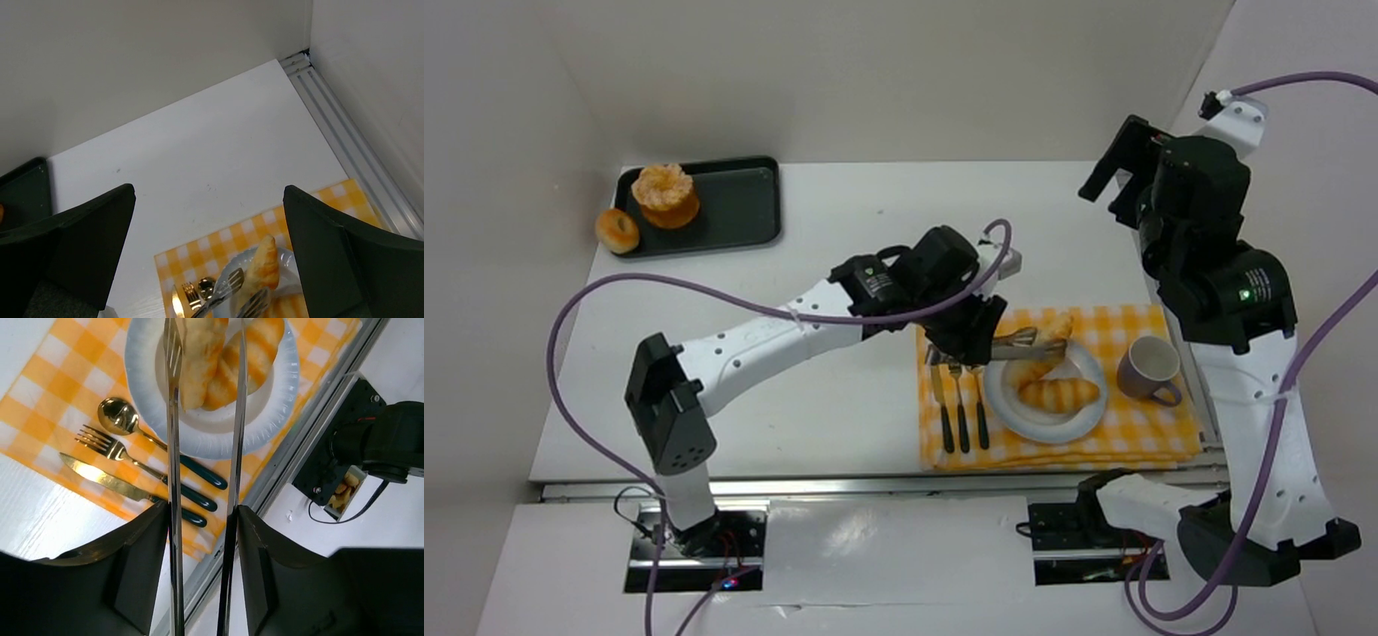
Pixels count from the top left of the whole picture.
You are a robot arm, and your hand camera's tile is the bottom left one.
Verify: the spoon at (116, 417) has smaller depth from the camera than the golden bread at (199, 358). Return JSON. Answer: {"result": false}
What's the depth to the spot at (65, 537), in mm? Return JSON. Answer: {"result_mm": 309}
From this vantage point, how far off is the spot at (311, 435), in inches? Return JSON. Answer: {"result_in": 15.8}
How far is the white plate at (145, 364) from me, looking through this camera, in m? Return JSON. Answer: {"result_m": 0.276}
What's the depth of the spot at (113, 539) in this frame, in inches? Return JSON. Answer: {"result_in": 3.6}
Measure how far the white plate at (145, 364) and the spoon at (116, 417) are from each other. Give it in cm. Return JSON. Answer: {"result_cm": 6.5}
